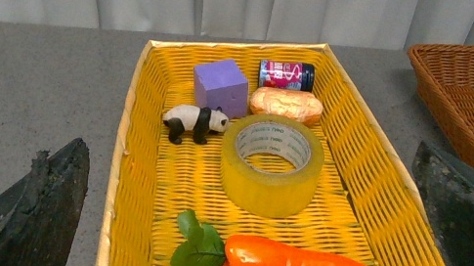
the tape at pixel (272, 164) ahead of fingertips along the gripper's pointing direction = 0.279 metres
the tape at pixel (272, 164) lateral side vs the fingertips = right
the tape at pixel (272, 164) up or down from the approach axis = down
